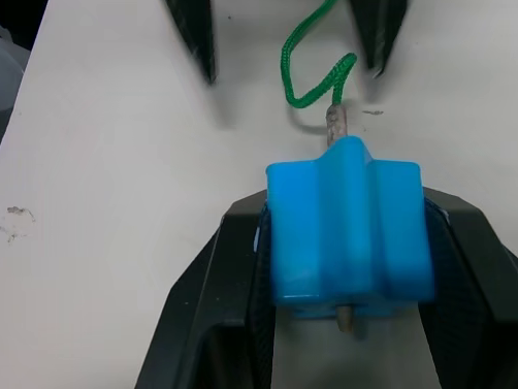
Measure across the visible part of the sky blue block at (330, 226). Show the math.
Real span: about 2.9 cm
Endpoints: (272, 230), (425, 222)
Span in the image = sqrt((425 - 272)^2 + (230 - 222)^2) = 153 px
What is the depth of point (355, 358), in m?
0.085
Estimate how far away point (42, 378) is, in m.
0.082
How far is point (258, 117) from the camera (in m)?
0.110
